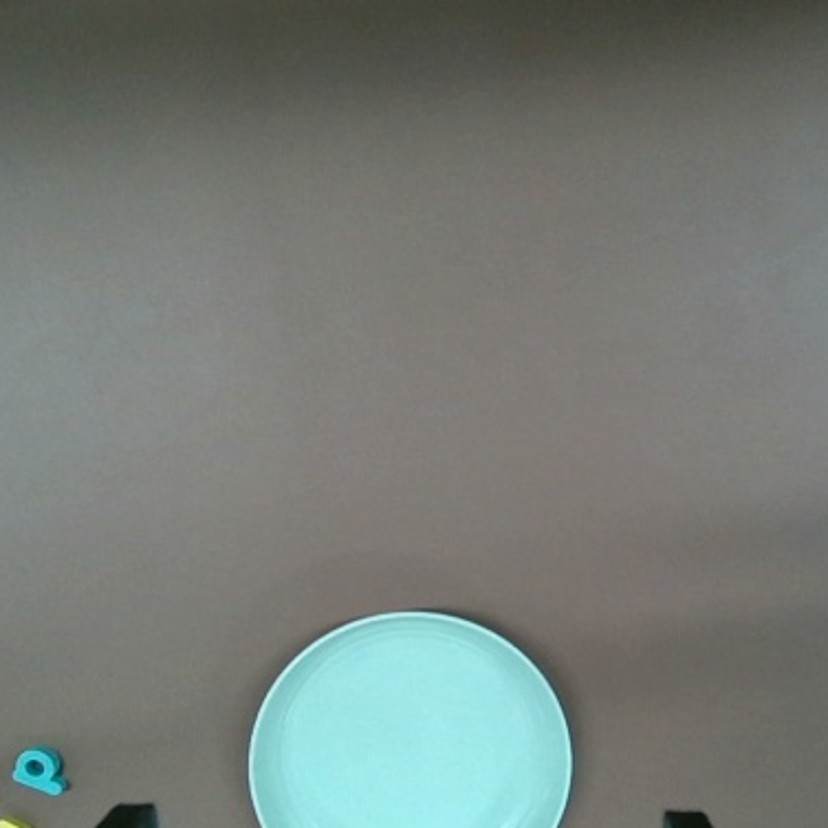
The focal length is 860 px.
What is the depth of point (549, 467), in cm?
52.8
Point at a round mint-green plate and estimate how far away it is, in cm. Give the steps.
Position in the image: (412, 747)
Endpoints: (249, 765), (569, 765)
Size in pixels = 569 − 249 = 320 px
True size ≈ 19.7 cm
Distance from the camera = focal length × true size ÷ size in pixels = 860 × 19.7 ÷ 320 = 52.9 cm
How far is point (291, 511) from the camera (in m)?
0.525
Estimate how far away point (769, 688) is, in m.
0.549
